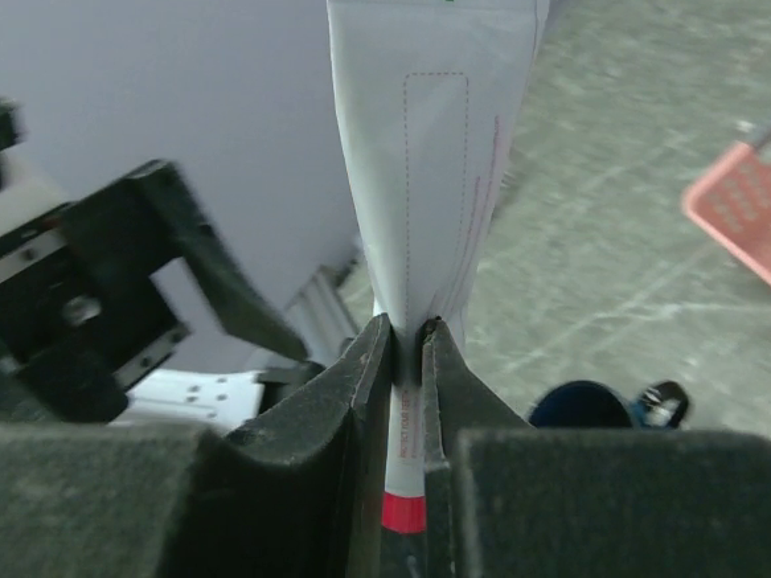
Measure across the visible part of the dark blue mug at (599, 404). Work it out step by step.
True size ≈ 10.3 cm
Opposite edges: (537, 404), (688, 404)
Size in the image = 688 - 537 = 151 px
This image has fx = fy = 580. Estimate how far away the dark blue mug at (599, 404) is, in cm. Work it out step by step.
Depth = focal length * true size / size in the image = 580 * 10.3 / 151 = 39.6 cm
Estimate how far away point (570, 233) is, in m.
0.589
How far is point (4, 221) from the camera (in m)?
0.251
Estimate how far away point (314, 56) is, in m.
0.702
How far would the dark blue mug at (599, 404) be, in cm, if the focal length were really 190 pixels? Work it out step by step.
Depth = focal length * true size / size in the image = 190 * 10.3 / 151 = 13.0 cm
